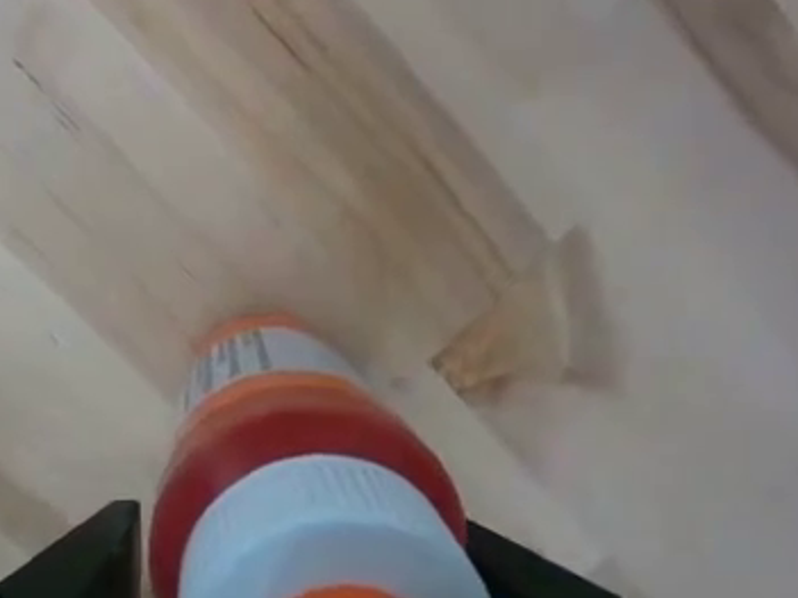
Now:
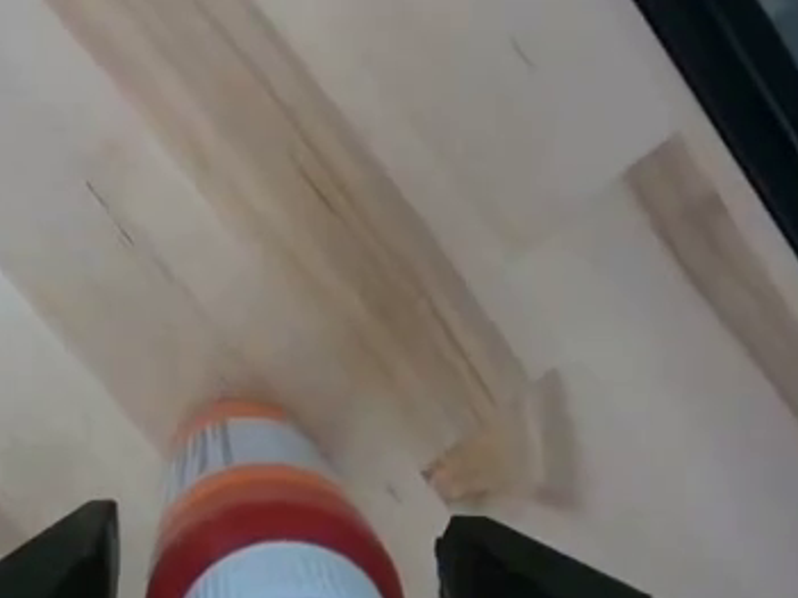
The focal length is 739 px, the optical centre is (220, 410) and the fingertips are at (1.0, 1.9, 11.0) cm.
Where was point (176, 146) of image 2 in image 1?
[112, 4]
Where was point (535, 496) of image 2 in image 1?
[561, 378]
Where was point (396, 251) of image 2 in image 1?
[383, 105]
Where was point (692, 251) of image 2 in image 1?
[735, 64]
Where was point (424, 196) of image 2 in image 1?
[409, 35]
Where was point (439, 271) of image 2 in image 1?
[435, 124]
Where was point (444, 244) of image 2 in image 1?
[438, 91]
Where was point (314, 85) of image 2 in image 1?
out of view
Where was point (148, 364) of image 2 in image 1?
[115, 269]
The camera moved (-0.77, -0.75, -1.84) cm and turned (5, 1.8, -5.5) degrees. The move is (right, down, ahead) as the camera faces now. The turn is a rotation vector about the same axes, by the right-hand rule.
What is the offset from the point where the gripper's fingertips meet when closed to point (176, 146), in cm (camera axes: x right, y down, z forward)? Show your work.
In image 1: (112, 4)
Lens distortion: small
With the camera's turn undone = (112, 4) rotated by (-5, -1.8, 5.5) degrees = (128, 74)
Shift in y = 74 − 146 = -72 px
Pixels from centre = 74 − 410 = -336 px
Depth = (focal length × move down − pixels from centre × move ahead) ÷ shift = (739 × (-0.75) − (-336) × (-1.84)) ÷ (-72) = (-554.25 − 618.24) ÷ (-72) = -1172.49 ÷ (-72) = 16.3 cm
Right of the camera = (x − centre x) × depth ÷ focal length = (176 − 220) × 16.3 ÷ 739 = -1.0 cm
Down from the camera = (y − centre y) × depth ÷ focal length = (146 − 410) × 16.3 ÷ 739 = -5.8 cm
Offset = (right, down, depth) − fingertips = (-1.0, -5.8, 16.3) − (1.0, 1.9, 11.0) = (-2.0, -7.7, 5.3) cm
Between the fingers? no
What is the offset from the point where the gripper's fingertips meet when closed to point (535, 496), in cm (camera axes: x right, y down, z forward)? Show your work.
In image 1: (561, 378)
Lens distortion: small, but there's too little parallax to triangulate reliably
Depth by eye ≈ 17.5 cm
Right of the camera = (x − centre x) × depth ÷ focal length = (535 − 220) × 17.5 ÷ 739 = 7.5 cm
Down from the camera = (y − centre y) × depth ÷ focal length = (496 − 410) × 17.5 ÷ 739 = 2.0 cm
Offset = (right, down, depth) − fingertips = (7.5, 2.0, 17.5) − (1.0, 1.9, 11.0) = (6.5, 0.1, 6.5) cm
Between the fingers? no
